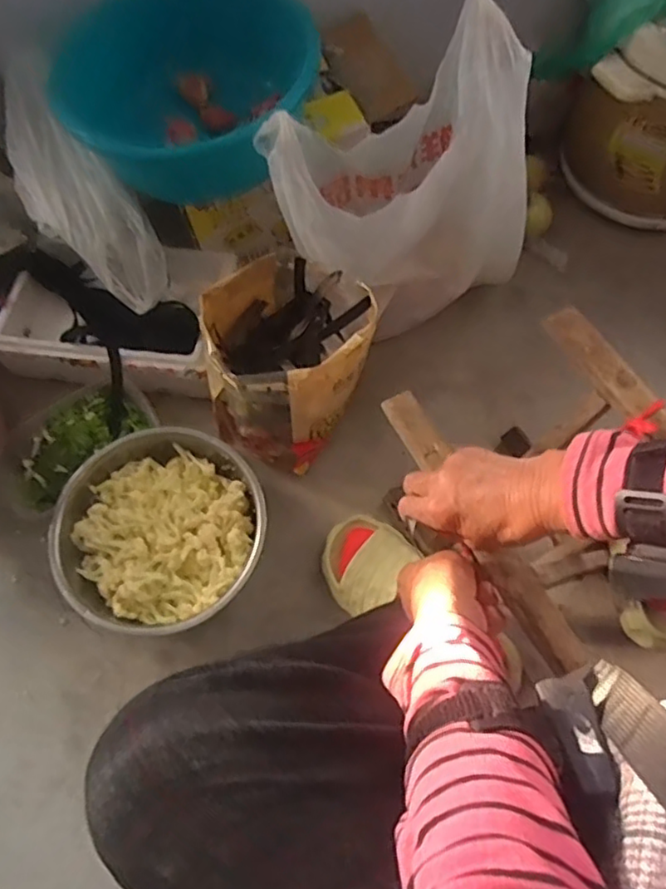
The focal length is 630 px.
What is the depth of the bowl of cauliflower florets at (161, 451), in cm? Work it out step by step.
Endpoints: (47, 532), (266, 530)
Actual span ≈ 26.3 cm
Span in pixels = √((266 − 47)² + (532 − 530)²) = 219 px
Depth = focal length × actual span ÷ span in pixels = 630 × 26.3 ÷ 219 = 75.7 cm
